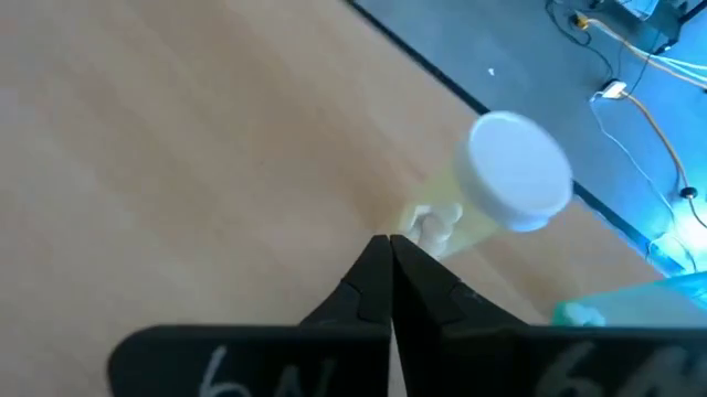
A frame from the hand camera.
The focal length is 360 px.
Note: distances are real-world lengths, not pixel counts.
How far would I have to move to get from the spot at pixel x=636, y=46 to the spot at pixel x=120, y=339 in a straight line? Roughly 3337 millimeters.
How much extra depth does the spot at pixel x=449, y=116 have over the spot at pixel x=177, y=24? I'd say 23 millimeters.
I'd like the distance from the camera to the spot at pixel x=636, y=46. I'd estimate 2483 millimeters.
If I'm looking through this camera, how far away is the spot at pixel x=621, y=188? The camera is 1819 millimeters from the spot at pixel x=621, y=188.
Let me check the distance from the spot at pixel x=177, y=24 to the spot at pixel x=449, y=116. It comes to 122 millimeters.
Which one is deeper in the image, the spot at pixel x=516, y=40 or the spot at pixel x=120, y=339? the spot at pixel x=516, y=40
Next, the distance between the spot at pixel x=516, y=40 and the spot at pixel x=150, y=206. They're about 2390 millimeters apart.
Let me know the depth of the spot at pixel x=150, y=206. Estimated at 111 millimeters.
